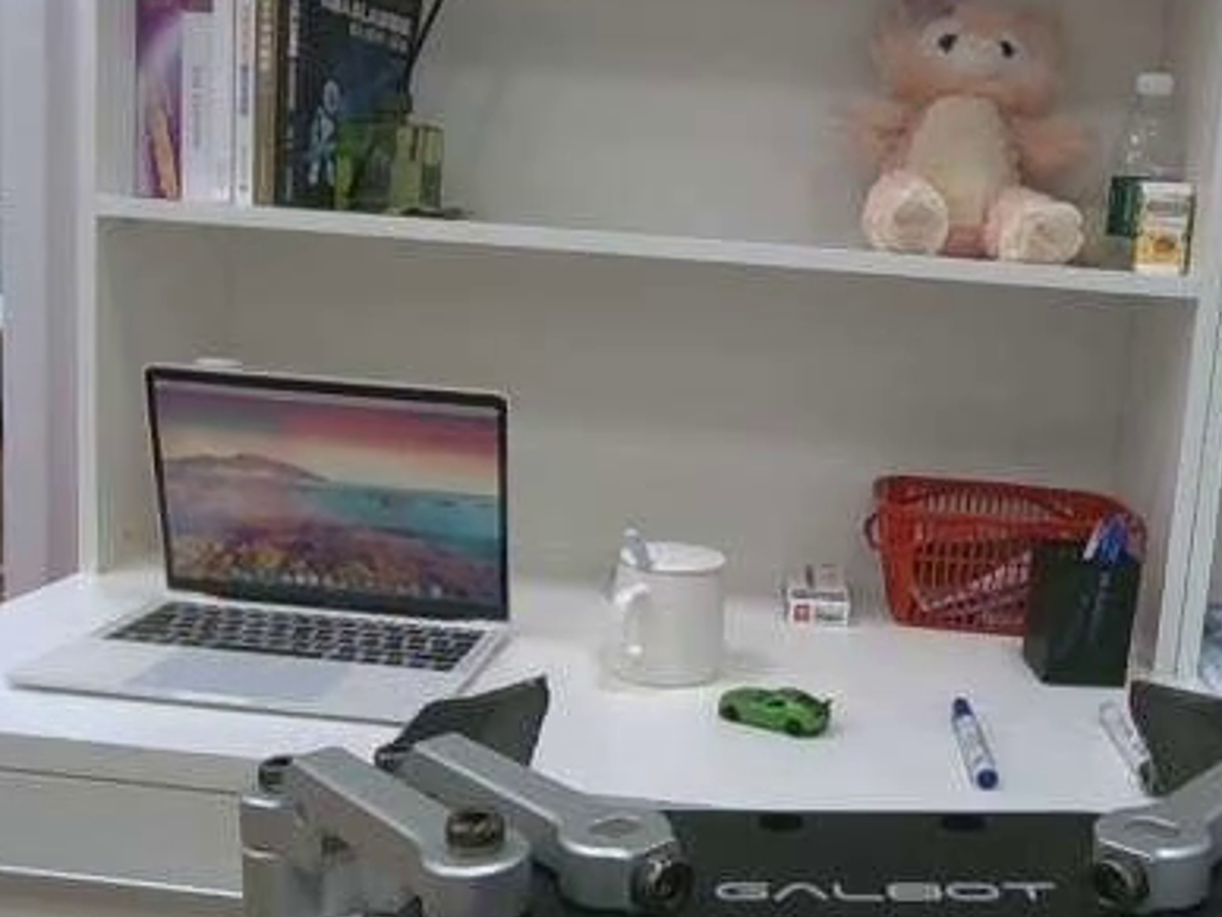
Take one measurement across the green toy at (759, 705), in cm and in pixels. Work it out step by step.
True size ≈ 8.5 cm
Edge pixels: (719, 697), (830, 719)
Size in the image = √((830 - 719)² + (719 - 697)²) = 113 px
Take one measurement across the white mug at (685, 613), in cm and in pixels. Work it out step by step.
True size ≈ 8.4 cm
Edge pixels: (617, 612), (724, 615)
Size in the image = √((724 - 617)² + (615 - 612)²) = 107 px
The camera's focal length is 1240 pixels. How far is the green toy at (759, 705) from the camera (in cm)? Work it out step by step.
Depth = focal length · true size / size in the image = 1240 · 8.5 / 113 = 93.3 cm
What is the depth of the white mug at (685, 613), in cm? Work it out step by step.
Depth = focal length · true size / size in the image = 1240 · 8.4 / 107 = 97.3 cm
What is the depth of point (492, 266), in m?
1.308
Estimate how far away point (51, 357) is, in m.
1.357
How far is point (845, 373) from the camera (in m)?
1.300
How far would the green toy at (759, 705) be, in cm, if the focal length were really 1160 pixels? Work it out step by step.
Depth = focal length · true size / size in the image = 1160 · 8.5 / 113 = 87.3 cm
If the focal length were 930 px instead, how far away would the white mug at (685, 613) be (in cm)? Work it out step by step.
Depth = focal length · true size / size in the image = 930 · 8.4 / 107 = 73.0 cm
